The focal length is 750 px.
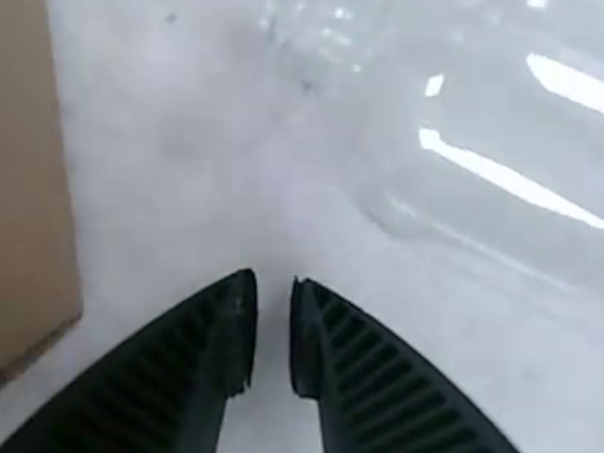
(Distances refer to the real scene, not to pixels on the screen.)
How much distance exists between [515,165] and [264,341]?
68mm

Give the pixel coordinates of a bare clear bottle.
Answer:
(561,170)

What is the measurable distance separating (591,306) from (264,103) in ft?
0.281

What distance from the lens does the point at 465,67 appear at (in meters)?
0.165

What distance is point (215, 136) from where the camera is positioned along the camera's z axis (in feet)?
0.539

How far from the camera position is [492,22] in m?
0.164

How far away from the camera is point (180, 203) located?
0.542 feet

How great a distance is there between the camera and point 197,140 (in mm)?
164

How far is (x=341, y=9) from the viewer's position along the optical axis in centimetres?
16.3

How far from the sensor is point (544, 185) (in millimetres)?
166

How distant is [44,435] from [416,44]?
111 millimetres

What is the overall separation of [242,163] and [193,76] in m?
0.021

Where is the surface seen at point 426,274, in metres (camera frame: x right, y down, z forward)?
(0.028, 0.011, 0.167)

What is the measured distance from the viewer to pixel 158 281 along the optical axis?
0.546 ft

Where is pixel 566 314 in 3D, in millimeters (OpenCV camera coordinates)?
(59, 20, 169)
